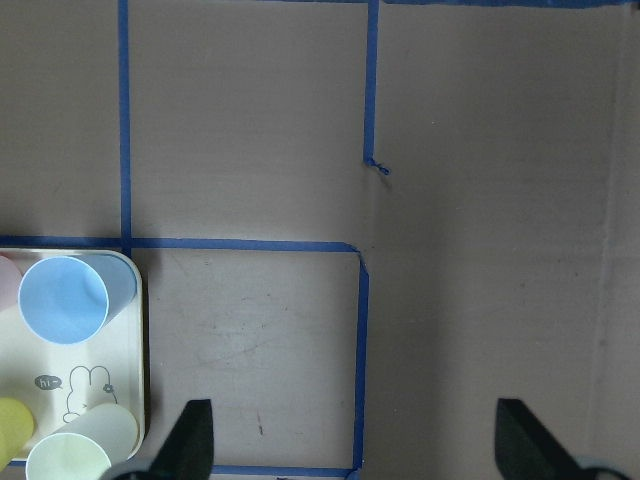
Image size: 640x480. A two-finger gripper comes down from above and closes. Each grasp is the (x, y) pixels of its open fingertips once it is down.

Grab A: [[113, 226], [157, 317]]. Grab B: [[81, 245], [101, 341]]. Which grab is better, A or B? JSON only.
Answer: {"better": "B", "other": "slips"}

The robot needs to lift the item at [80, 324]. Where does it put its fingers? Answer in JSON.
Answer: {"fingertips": [[60, 248], [102, 339]]}

